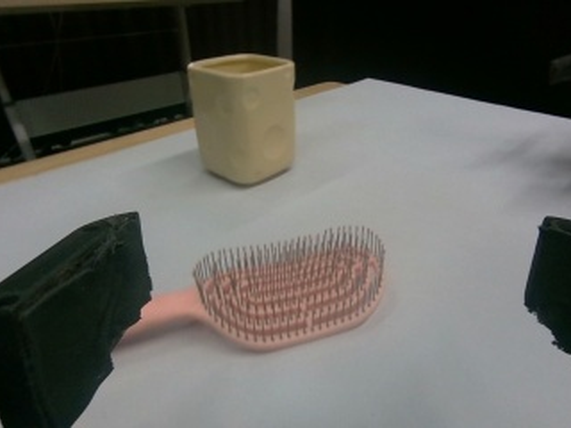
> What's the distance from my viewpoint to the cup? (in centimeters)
33.0 centimeters
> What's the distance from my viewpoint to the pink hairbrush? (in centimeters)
24.8 centimeters
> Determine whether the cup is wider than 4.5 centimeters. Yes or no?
yes
